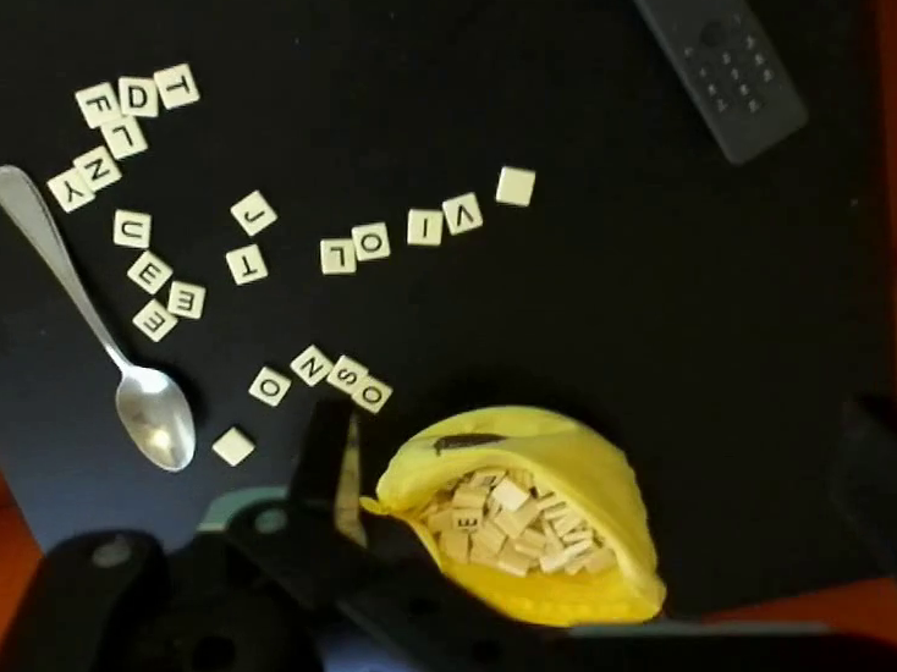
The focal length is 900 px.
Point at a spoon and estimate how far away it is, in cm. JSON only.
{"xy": [153, 403], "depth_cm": 52.2}
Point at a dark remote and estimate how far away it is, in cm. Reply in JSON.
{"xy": [728, 65], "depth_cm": 44.8}
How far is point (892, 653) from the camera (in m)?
0.093
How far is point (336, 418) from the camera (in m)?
0.147
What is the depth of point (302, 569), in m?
0.105
